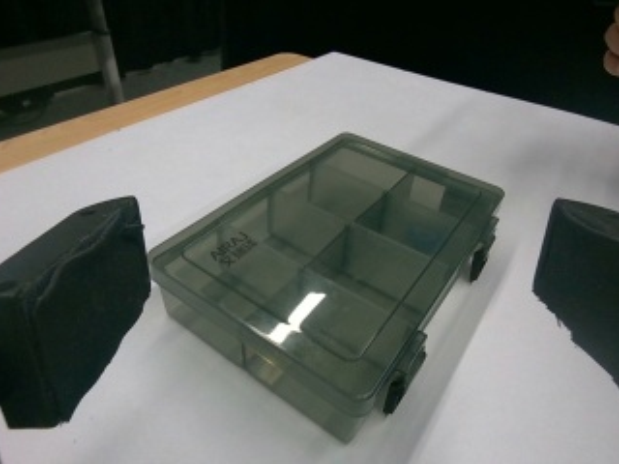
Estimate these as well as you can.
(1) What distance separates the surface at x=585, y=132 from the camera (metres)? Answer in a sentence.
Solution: I'd estimate 0.503 meters.
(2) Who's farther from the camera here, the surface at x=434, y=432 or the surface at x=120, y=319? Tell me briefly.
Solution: The surface at x=434, y=432.
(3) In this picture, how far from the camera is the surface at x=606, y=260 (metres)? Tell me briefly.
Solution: Looks like 0.073 meters.
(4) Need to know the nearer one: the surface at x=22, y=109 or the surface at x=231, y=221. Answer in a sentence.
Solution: The surface at x=231, y=221 is nearer the lens.
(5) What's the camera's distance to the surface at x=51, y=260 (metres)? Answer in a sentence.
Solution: The depth is 0.066 meters.
